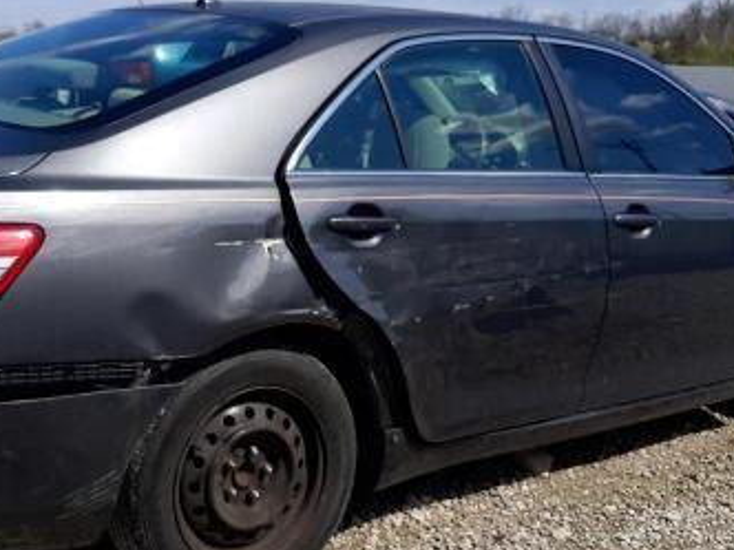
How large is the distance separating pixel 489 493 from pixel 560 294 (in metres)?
0.84

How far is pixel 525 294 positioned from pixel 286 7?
48.7 inches

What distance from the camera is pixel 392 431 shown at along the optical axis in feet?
11.9

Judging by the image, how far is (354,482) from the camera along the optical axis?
3.73 m

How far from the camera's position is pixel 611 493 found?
447 cm

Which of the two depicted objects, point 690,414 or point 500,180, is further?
point 690,414

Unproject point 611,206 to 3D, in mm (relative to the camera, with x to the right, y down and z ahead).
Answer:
(801, -226, 4171)

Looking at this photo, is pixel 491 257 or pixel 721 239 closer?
pixel 491 257

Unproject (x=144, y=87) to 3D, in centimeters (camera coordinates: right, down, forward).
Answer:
(-61, -52, 339)

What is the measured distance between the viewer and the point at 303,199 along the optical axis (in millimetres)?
3325

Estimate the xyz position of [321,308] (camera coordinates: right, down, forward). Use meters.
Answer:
(-0.12, 0.09, 3.33)

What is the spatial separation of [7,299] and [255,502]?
95 centimetres

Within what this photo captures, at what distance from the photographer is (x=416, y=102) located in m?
3.77

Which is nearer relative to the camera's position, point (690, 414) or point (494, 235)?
point (494, 235)

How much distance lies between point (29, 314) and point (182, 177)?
0.55m

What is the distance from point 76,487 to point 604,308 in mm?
1909

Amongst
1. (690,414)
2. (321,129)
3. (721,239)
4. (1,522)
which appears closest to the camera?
(1,522)

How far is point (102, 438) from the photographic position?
2.98 m

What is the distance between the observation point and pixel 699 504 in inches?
175

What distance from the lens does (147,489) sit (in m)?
3.10

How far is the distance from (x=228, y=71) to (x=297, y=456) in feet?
3.53

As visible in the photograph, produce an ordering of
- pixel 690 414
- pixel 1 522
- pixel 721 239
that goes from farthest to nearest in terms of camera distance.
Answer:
pixel 690 414
pixel 721 239
pixel 1 522

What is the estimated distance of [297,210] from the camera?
3.30 metres
